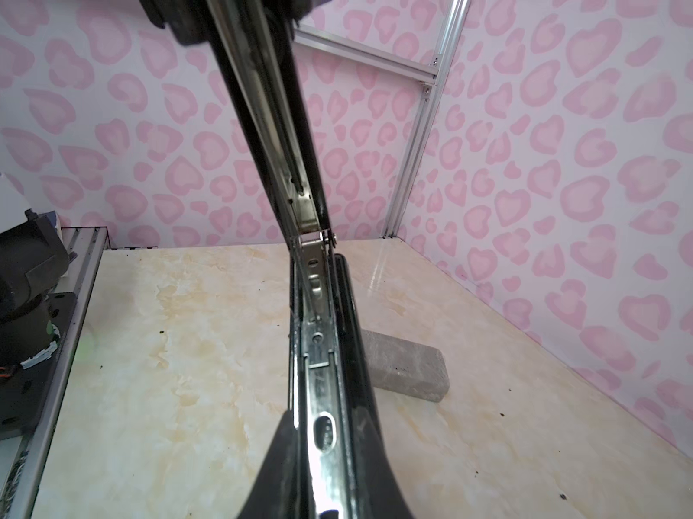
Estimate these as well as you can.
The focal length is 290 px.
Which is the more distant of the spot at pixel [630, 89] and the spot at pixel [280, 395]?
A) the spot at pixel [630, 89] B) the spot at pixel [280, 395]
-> A) the spot at pixel [630, 89]
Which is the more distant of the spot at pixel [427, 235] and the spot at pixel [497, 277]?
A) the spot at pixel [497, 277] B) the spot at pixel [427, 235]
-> B) the spot at pixel [427, 235]
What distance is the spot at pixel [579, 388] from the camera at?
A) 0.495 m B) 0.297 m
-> A) 0.495 m
